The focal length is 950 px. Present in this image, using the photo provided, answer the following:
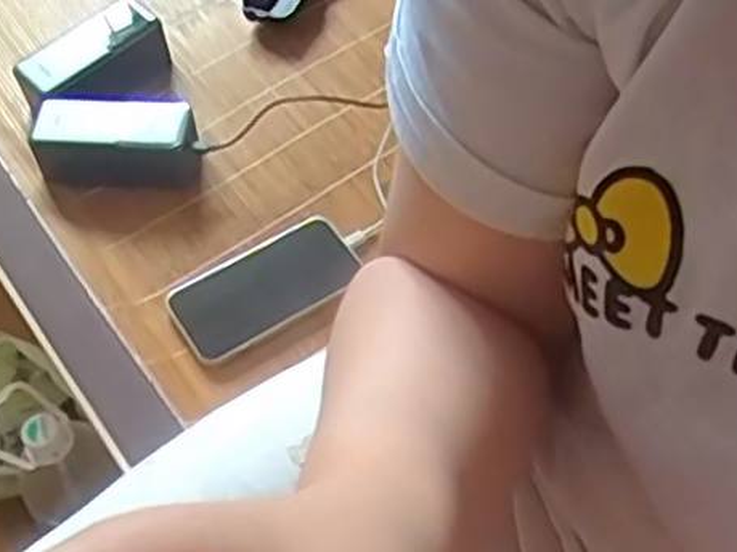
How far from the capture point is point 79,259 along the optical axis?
73.2 cm

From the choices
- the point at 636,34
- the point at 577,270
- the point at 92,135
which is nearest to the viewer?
the point at 636,34

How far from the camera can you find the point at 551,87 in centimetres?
31.2

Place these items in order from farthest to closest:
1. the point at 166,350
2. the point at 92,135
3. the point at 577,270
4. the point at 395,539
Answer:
the point at 92,135 → the point at 166,350 → the point at 577,270 → the point at 395,539

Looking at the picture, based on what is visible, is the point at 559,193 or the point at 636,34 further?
the point at 559,193

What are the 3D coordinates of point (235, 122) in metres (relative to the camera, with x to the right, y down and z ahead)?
(-0.115, -0.132, 0.817)

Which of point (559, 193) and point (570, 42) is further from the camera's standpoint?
point (559, 193)

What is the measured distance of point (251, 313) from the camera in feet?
2.34

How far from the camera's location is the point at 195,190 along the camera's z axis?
0.80 m

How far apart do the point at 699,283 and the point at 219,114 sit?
59.9cm

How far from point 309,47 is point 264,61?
45 mm

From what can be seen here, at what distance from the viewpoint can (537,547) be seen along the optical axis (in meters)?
0.46

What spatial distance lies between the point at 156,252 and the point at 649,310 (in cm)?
50.9

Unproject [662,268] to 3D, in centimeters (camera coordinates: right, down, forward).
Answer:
(9.3, -0.2, 30.2)

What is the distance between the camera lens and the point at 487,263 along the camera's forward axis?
0.39 m

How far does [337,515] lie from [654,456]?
0.556ft

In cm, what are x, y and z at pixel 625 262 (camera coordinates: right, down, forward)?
(8.4, -0.4, 31.1)

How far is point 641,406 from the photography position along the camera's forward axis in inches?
13.22

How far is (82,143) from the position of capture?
2.593 ft

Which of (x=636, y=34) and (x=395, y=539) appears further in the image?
(x=636, y=34)

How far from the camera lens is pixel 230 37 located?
0.88 m

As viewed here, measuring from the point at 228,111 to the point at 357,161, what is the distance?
128 mm

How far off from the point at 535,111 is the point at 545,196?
0.117ft
